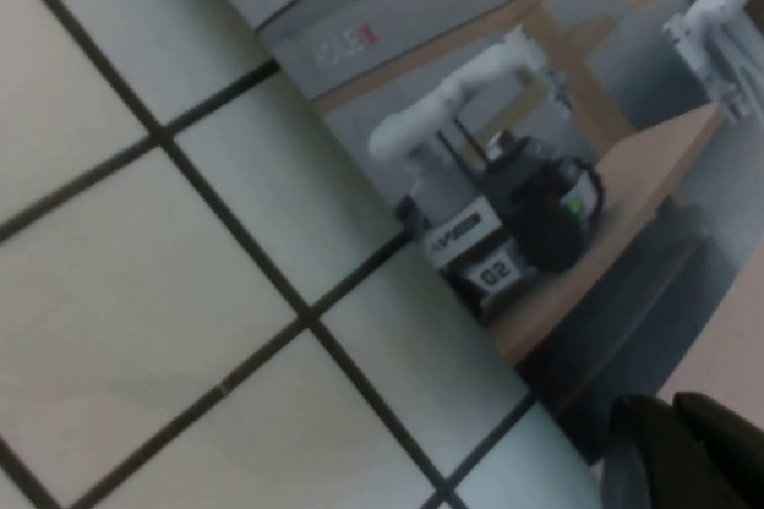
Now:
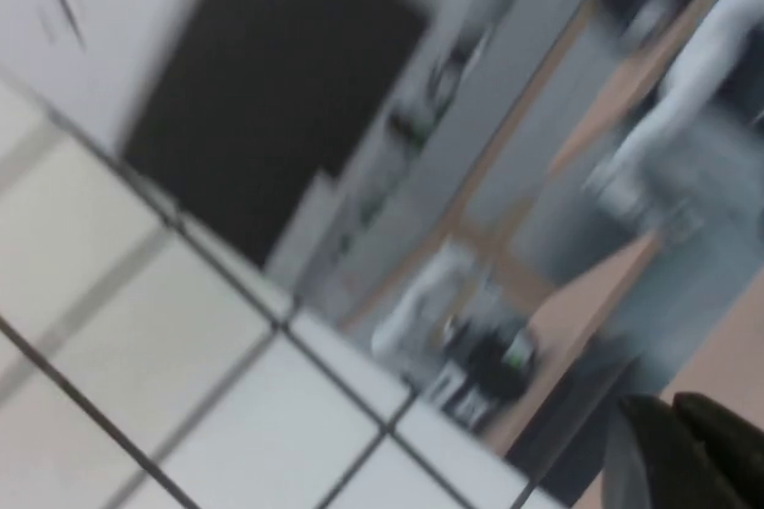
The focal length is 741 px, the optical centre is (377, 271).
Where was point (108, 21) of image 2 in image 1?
out of view
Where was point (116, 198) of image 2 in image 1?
out of view
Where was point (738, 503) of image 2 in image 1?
on the gripper
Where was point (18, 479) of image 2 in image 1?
out of view
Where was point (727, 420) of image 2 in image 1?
on the gripper
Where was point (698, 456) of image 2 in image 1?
on the gripper
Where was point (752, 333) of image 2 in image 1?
out of view
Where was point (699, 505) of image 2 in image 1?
on the gripper
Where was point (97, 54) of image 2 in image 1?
out of view
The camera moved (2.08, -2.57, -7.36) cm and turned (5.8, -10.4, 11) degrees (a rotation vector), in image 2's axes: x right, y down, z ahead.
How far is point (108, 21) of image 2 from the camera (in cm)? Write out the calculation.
Match in image 1: out of view, so can't triangulate
Depth by eye ≈ 22.0 cm
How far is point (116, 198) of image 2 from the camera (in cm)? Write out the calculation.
Match in image 1: out of view, so can't triangulate
Depth by eye ≈ 21.3 cm
